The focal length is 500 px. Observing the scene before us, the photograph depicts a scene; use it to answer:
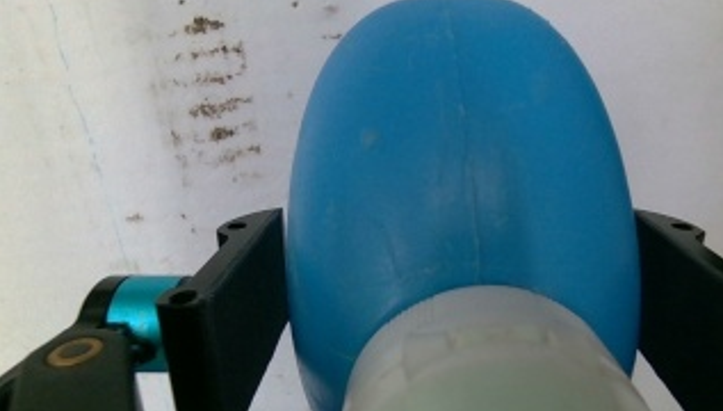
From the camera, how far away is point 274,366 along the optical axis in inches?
10.37

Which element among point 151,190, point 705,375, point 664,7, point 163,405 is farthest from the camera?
point 163,405

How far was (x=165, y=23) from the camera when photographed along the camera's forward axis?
0.222 metres

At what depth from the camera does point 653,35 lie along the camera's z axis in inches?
8.11

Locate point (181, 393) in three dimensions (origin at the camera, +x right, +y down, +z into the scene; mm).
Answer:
(-26, 27, 73)

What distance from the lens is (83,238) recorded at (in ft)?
0.826

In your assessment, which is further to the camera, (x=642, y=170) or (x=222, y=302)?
(x=642, y=170)

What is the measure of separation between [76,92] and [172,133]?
44mm

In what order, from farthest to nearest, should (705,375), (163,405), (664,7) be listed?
(163,405) > (664,7) > (705,375)

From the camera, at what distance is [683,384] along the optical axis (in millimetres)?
79

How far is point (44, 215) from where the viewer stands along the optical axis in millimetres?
250

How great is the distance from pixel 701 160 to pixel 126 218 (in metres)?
0.273

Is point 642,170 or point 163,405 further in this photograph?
point 163,405

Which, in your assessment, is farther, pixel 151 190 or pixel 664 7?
pixel 151 190

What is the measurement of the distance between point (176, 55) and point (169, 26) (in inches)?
0.47

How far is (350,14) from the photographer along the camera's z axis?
0.214 metres

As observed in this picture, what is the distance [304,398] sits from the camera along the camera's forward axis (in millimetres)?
267

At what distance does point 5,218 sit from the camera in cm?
25.2

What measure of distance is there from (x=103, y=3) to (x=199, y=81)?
0.048 metres

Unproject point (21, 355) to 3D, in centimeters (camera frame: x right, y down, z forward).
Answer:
(-17.8, 7.9, 27.3)

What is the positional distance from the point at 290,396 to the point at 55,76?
18.9 cm

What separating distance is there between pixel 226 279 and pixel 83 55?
7.71 inches

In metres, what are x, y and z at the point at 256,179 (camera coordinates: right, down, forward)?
(-0.048, -0.012, 0.237)
